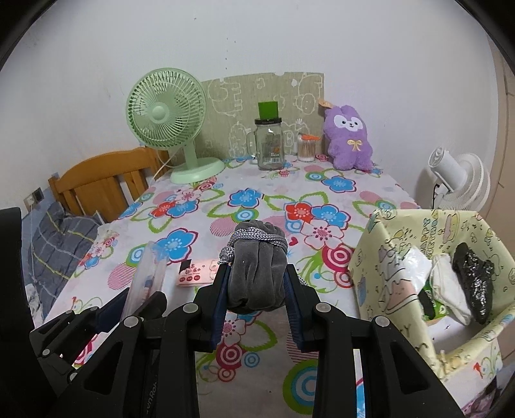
Prompt: I'm wondering whether the grey velvet drawstring pouch at column 258, row 267 is less wide than 4.3 centimetres.
A. No
B. Yes
Response: B

Prompt: Can you tell how far the grey velvet drawstring pouch at column 258, row 267 is from the camera?
A. 2.5 centimetres
B. 10.6 centimetres
C. 22.0 centimetres
D. 5.1 centimetres
Response: B

